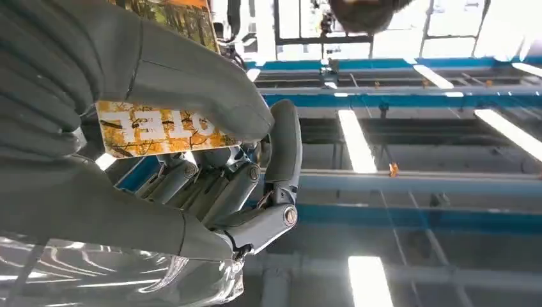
- What's the camera depth reading for pixel (x=225, y=40)? Answer in m. Leave out the unit.
= 1.72
